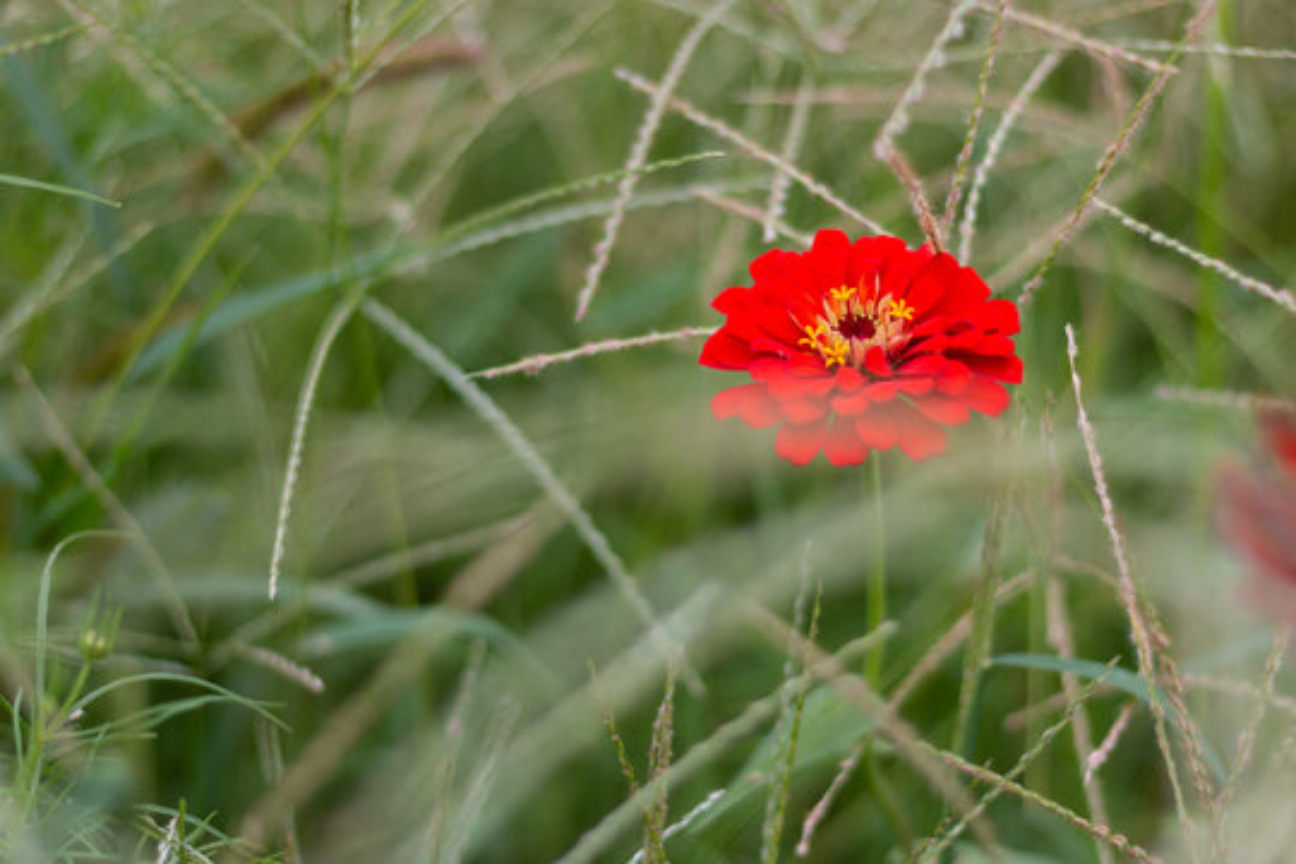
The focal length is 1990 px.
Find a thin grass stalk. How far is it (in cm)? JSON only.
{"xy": [536, 474], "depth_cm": 41.3}
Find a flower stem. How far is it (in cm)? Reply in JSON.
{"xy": [877, 577], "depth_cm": 38.2}
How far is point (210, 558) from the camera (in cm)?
49.3
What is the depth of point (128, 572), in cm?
47.9
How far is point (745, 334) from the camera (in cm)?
36.4
